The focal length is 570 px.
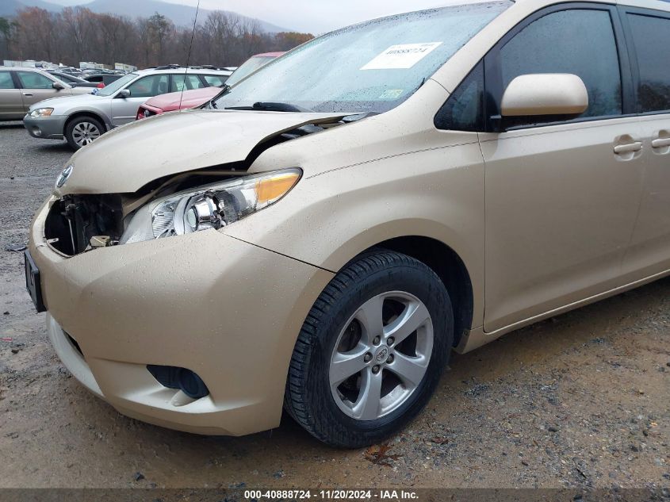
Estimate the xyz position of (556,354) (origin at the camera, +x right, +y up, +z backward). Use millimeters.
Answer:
(1099, -516, -2852)

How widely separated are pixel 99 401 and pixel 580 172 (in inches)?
87.9

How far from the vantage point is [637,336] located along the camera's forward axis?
3062 mm

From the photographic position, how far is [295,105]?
2.47 meters

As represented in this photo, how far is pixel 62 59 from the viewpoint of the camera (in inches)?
2874

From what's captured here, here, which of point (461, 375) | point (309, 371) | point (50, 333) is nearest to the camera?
point (309, 371)

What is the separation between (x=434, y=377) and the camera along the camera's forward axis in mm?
2240

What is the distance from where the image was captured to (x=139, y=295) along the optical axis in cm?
167

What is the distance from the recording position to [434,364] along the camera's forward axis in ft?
7.25

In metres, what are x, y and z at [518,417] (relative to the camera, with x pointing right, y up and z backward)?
(0.75, -0.68, -2.34)

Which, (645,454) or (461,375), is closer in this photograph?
(645,454)

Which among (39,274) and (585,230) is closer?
(39,274)

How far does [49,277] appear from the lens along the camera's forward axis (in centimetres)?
195

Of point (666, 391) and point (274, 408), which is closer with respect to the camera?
point (274, 408)

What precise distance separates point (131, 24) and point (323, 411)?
81717 mm

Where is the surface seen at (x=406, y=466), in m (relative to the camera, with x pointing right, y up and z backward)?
(0.25, -0.77, -2.05)

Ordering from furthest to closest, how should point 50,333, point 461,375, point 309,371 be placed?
point 461,375 > point 50,333 > point 309,371

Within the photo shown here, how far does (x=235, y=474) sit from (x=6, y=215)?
4.53 meters

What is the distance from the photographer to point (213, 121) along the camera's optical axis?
2.26 metres

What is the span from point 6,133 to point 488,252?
14075 millimetres

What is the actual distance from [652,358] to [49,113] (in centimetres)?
1009

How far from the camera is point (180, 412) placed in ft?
5.75

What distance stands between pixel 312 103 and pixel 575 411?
1688 millimetres
